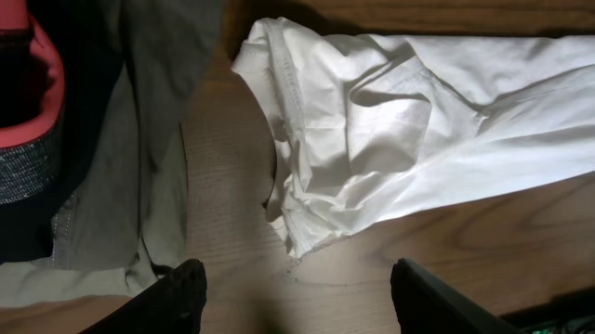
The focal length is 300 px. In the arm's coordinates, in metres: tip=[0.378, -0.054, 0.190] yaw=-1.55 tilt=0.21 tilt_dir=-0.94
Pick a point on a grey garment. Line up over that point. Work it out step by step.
Grey garment: pixel (162, 32)
Spot straight below the gripper: (262, 133)
Error right in the image ≈ -0.070 m
Error up in the image ≈ 0.083 m
Image right, in the arm's axes = (cos(yaw), sin(yaw)) = (cos(-1.55), sin(-1.55)) = (0.021, -1.000)
Image up, in the arm's axes = (-sin(yaw), cos(yaw)) = (1.000, 0.021)
Move = error right * image right + error up * image up = -0.070 * (0.021, -1.000) + 0.083 * (1.000, 0.021) = (0.082, 0.072) m
Goal = tip + move = (0.378, -0.054) + (0.082, 0.072) = (0.460, 0.018) m
Length of the move = sqrt(0.082^2 + 0.072^2) = 0.109 m
Lined up before moving (within 0.02 m)? 0.109 >= 0.02, so no
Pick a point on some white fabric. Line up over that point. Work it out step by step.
White fabric: pixel (422, 123)
Spot straight below the gripper: (262, 133)
Error right in the image ≈ 0.135 m
Error up in the image ≈ 0.014 m
Image right, in the arm's axes = (cos(yaw), sin(yaw)) = (cos(-1.55), sin(-1.55)) = (0.021, -1.000)
Image up, in the arm's axes = (-sin(yaw), cos(yaw)) = (1.000, 0.021)
Move = error right * image right + error up * image up = 0.135 * (0.021, -1.000) + 0.014 * (1.000, 0.021) = (0.017, -0.135) m
Goal = tip + move = (0.378, -0.054) + (0.017, -0.135) = (0.395, -0.189) m
Length of the move = sqrt(0.017^2 + (-0.135)^2) = 0.136 m
Lined up before moving (within 0.02 m)? 0.136 >= 0.02, so no
